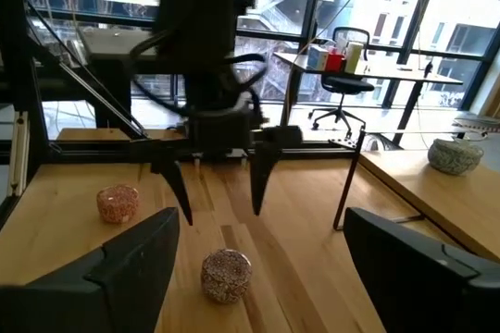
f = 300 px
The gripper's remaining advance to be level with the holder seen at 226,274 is 19.3cm.
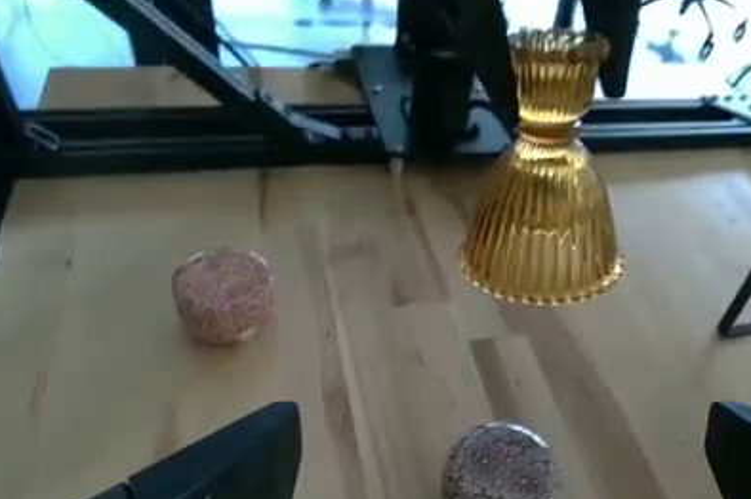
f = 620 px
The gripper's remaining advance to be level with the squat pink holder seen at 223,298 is 26.8cm.
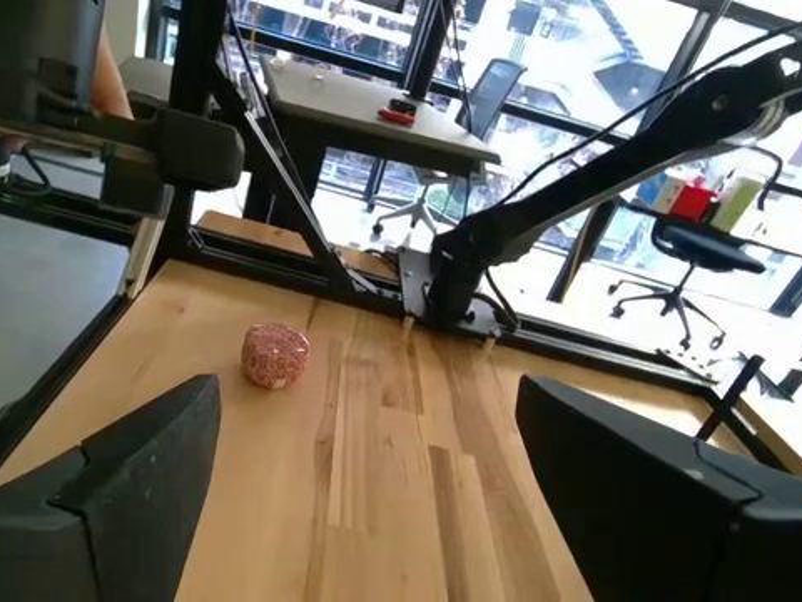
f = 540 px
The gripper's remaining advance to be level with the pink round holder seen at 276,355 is 34.8cm.
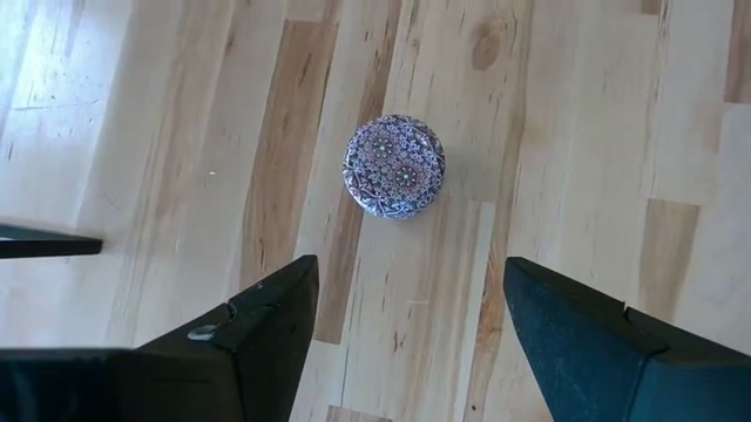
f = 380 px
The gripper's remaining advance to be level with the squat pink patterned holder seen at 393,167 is 12.7cm.
